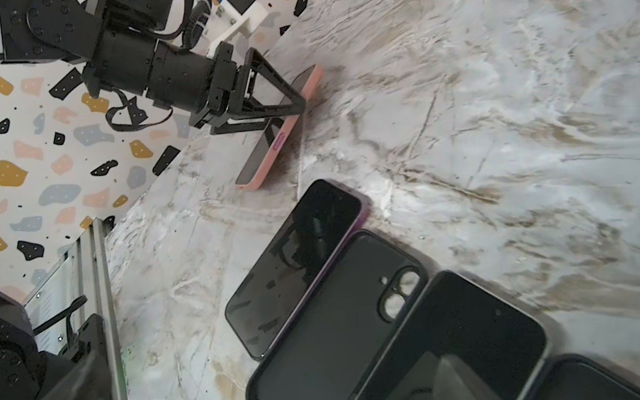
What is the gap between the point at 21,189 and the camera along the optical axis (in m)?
0.570

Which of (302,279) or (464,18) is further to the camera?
(464,18)

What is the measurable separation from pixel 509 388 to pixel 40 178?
0.641 m

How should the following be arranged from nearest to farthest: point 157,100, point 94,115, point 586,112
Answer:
1. point 586,112
2. point 157,100
3. point 94,115

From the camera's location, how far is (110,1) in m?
0.330

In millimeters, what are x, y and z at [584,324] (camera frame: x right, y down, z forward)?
(133, 57, 238)

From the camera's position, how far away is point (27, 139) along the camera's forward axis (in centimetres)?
54.8

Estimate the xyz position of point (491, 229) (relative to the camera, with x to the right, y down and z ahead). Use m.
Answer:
(0.109, 0.015, 0.288)

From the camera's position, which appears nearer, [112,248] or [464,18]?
[464,18]

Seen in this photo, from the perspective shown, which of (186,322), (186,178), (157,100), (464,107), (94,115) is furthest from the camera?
(94,115)

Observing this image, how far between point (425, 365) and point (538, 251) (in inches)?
3.65

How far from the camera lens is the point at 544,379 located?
0.231 m

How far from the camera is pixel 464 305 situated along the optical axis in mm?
263

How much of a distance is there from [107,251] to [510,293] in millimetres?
517

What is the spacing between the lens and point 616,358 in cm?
22.6

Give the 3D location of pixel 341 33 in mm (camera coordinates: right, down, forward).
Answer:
(25, -206, 520)

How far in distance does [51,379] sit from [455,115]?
42.0 cm

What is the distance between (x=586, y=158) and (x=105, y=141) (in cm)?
61.0

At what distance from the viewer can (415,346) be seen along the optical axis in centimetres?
26.9

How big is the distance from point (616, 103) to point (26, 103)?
2.191 ft

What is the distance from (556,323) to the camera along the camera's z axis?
245 mm

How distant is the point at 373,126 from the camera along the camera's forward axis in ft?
1.299

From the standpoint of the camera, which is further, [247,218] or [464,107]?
[247,218]
